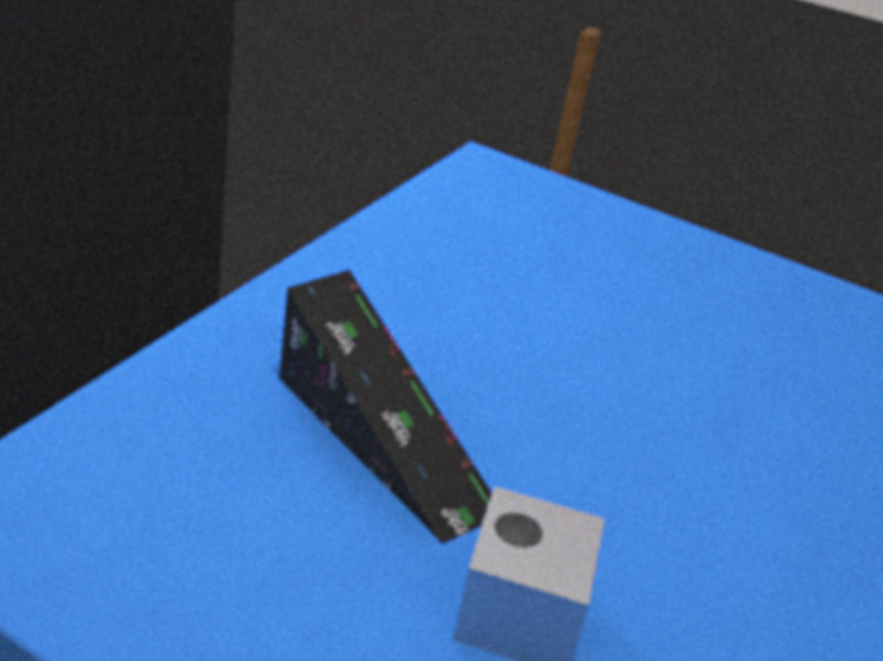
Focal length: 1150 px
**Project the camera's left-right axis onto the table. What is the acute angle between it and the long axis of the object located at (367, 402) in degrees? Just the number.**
50

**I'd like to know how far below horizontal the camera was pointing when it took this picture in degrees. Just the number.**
34

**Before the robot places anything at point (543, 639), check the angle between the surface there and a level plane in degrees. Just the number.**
90

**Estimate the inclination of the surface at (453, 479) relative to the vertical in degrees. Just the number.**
67

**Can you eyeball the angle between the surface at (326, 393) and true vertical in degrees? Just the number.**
0

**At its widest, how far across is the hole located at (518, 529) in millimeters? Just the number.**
27

